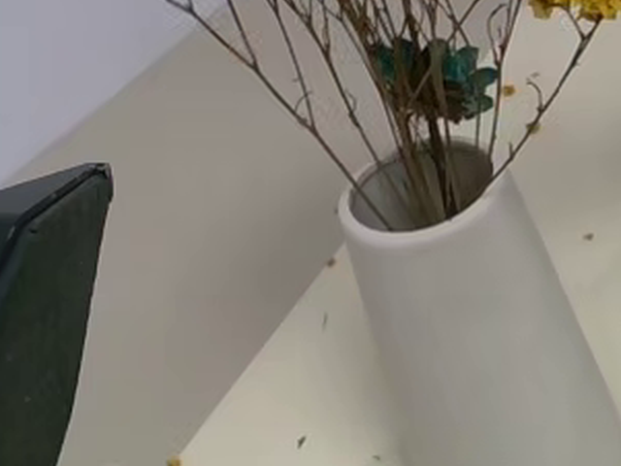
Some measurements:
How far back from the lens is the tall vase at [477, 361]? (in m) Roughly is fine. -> 0.28 meters
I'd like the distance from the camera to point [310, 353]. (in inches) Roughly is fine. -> 16 inches
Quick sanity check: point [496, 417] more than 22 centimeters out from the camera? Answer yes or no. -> yes
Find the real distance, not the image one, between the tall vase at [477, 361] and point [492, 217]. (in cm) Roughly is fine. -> 5 centimeters
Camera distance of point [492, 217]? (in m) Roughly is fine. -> 0.26 meters
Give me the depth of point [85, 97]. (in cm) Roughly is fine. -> 75 centimeters
